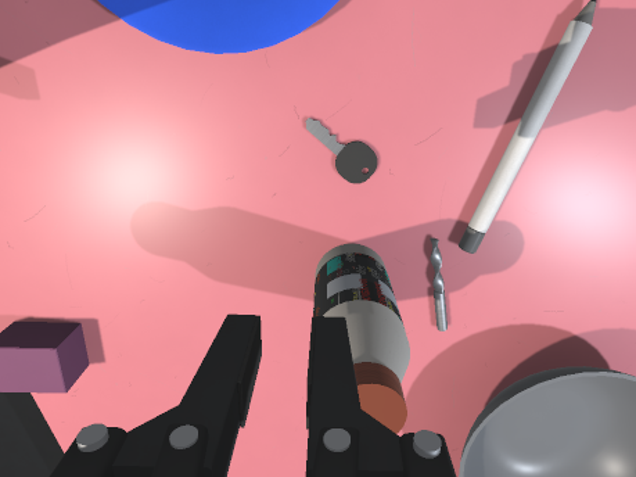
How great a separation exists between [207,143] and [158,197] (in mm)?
45

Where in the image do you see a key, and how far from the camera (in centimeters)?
[347,154], 24.9 centimeters

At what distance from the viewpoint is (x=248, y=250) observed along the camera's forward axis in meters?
0.274

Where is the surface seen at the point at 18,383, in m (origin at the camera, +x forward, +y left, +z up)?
(0.276, 0.186, -0.090)

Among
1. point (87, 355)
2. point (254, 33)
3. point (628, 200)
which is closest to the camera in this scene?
point (254, 33)

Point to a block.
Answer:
[36,357]

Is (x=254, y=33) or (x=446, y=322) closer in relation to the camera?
(x=254, y=33)

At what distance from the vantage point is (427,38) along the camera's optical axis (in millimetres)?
229

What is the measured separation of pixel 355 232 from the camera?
26.9 centimetres

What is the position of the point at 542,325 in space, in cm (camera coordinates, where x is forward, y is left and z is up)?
(29.1, -15.4, -5.9)

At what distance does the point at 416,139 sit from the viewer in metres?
0.248

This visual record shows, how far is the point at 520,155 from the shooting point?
0.239 meters

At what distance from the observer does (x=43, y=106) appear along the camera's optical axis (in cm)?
24.5

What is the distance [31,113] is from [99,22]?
0.064 metres

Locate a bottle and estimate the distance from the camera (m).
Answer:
(370,327), 0.187 m

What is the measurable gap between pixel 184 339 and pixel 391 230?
157 mm

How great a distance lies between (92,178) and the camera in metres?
0.259

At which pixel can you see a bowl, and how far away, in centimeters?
(577, 434), 32.0 centimeters

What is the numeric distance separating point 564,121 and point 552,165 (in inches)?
1.01

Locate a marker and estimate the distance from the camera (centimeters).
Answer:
[530, 125], 23.3 centimeters

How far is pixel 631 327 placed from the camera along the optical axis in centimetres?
29.1
